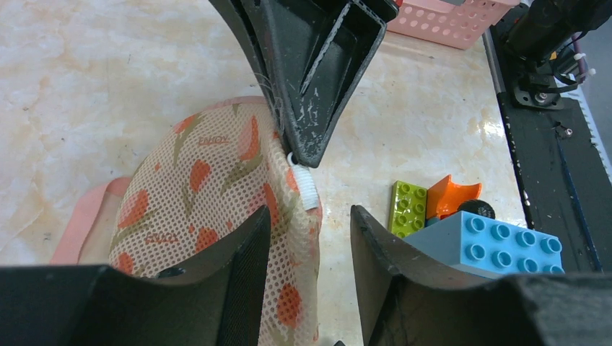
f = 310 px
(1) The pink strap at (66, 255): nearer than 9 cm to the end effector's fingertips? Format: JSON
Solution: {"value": false}
